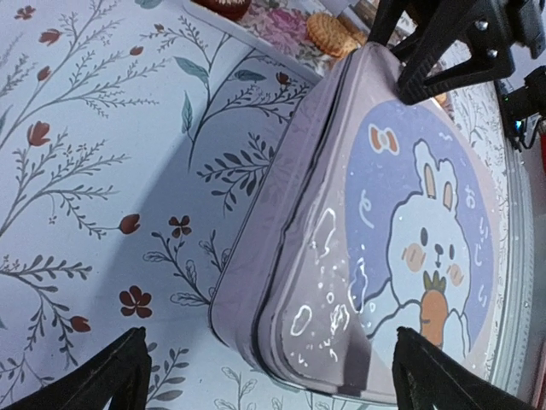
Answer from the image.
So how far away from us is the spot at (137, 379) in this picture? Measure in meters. 0.081 m
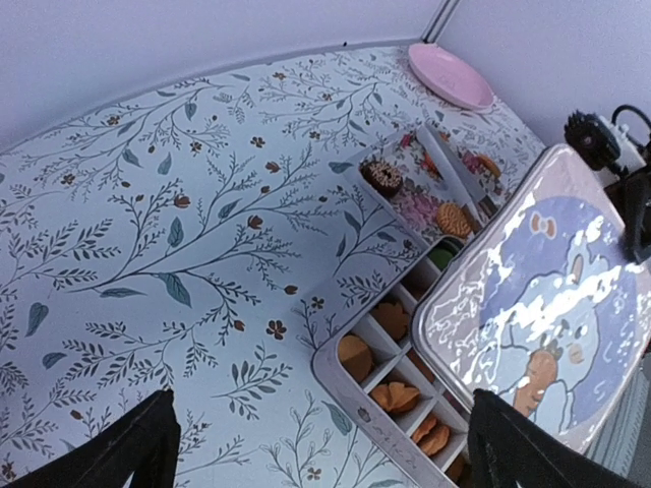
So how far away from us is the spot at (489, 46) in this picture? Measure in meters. 0.672 m
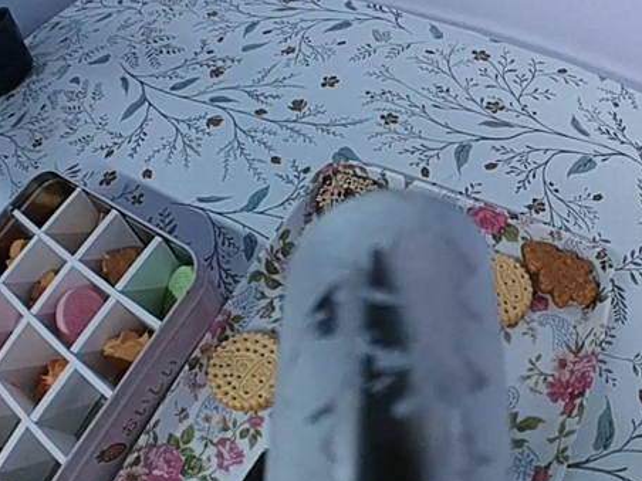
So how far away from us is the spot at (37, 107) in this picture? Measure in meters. 0.474 m
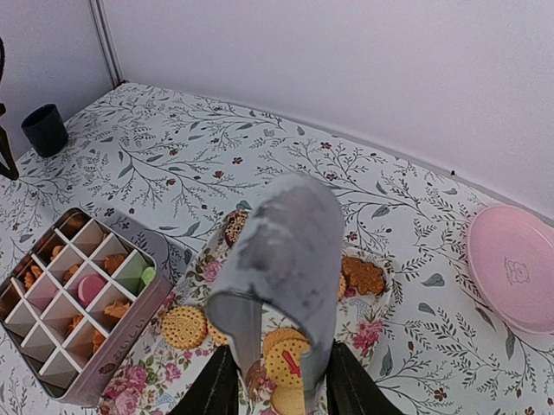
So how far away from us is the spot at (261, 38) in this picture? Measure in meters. 0.463 m
